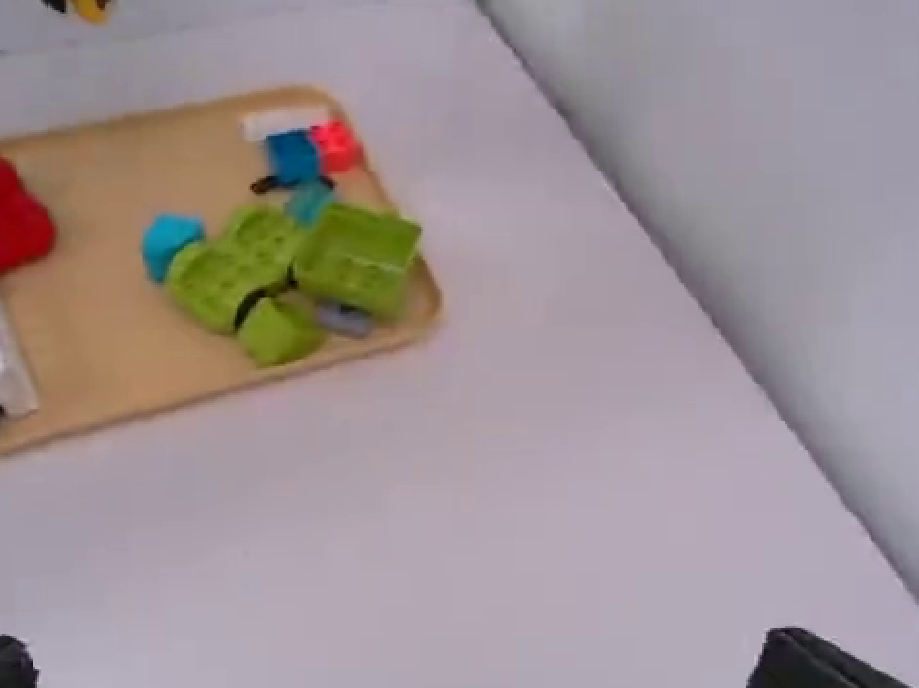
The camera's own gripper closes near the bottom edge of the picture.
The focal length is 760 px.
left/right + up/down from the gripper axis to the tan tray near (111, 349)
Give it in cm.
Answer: left by 17.1, down by 10.1
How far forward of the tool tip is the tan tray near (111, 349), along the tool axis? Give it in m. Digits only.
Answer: 0.353
